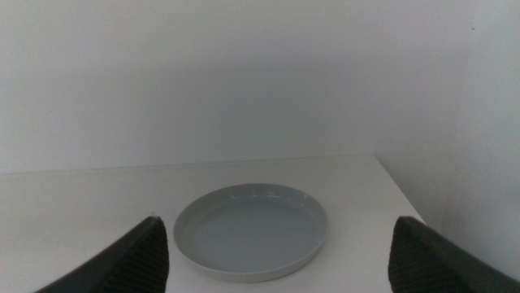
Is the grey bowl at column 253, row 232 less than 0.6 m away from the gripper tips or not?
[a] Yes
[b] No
[a]
